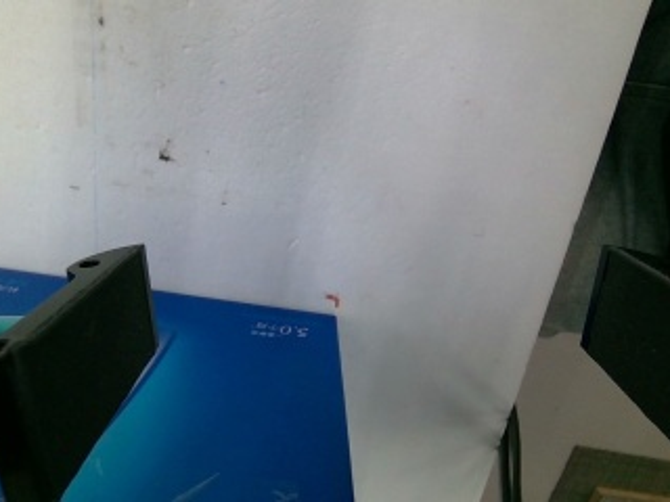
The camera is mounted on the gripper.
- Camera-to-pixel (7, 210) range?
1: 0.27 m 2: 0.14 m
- 1
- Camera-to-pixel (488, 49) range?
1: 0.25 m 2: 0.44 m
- 1
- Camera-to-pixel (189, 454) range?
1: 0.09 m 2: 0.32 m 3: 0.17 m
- 3
